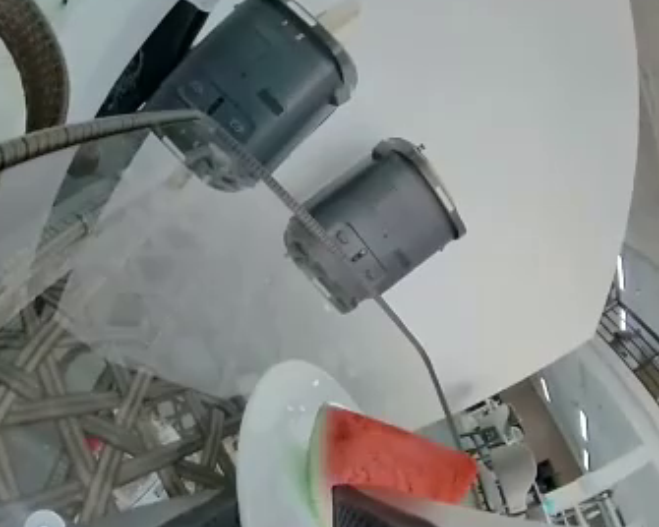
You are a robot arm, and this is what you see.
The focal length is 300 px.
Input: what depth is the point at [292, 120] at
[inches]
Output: Approx. 45.0 in.
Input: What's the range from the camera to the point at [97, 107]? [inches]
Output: Approx. 40.1 in.
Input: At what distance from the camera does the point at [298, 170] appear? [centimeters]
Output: Approx. 194.8 cm.
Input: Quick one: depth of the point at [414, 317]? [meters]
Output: Approx. 2.430 m.
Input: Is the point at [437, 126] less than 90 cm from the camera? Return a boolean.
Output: False
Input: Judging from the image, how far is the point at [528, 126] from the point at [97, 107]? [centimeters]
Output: Approx. 240.3 cm.
